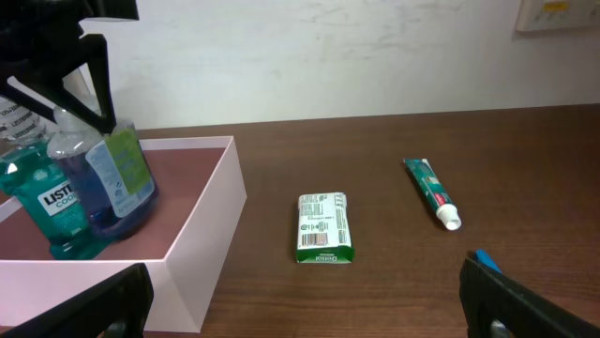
Someone meant to say 'the left one' of the teal toothpaste tube and the blue mouthwash bottle at <100, 161>, as the camera sees them, but said 'the right one' by mistake. Which did they intend, the blue mouthwash bottle at <100, 161> or the teal toothpaste tube?
A) the blue mouthwash bottle
B) the teal toothpaste tube
A
Reading the image line by line, starting at the top like a page of text, which of the green soap packet at <323, 247> or the teal toothpaste tube comes earlier?
A) the green soap packet
B) the teal toothpaste tube
B
If the teal toothpaste tube were removed, would the number of items to the right of the gripper, from the camera's view, go down?
A) yes
B) no
A
From the camera's view, the space between the blue mouthwash bottle at <100, 161> and the green soap packet at <323, 247> lies on which side of the blue mouthwash bottle at <100, 161>, right or left?
A) left
B) right
B
